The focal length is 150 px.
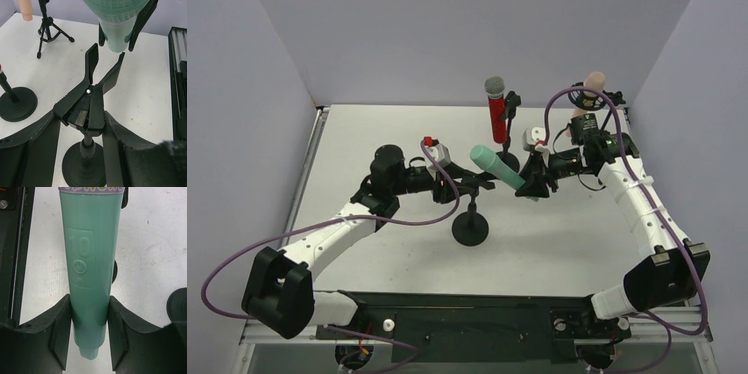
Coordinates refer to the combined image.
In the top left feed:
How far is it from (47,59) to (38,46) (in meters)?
0.080

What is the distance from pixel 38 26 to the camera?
64.7 centimetres

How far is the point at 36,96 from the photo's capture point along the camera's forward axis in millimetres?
444

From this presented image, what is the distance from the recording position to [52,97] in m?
0.445

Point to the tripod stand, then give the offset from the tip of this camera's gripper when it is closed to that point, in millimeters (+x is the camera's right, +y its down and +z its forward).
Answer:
(49, 33), offset (-146, -236, 398)

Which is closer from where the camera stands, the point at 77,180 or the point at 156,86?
the point at 77,180

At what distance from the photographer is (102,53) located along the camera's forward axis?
566mm

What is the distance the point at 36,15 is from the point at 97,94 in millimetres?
775

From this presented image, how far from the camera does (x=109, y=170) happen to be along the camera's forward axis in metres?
0.091

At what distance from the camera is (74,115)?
0.418 ft

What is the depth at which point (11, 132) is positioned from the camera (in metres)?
0.376

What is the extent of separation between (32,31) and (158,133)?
0.600 m

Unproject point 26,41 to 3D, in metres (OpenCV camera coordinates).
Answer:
(-0.264, -0.205, 0.588)

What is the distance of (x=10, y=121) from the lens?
0.391 m

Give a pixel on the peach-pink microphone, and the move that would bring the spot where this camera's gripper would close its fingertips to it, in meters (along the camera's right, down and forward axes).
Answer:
(25,10), offset (-0.161, -0.232, 0.232)

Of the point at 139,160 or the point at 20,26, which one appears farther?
the point at 20,26

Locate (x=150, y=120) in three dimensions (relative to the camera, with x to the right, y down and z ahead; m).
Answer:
(0.153, 0.073, 0.419)

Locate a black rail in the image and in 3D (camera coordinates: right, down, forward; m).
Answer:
[175, 58], at (0.299, -0.126, 0.569)

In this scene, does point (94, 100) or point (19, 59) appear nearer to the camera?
point (94, 100)

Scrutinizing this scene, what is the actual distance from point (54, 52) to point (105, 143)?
1.662 feet
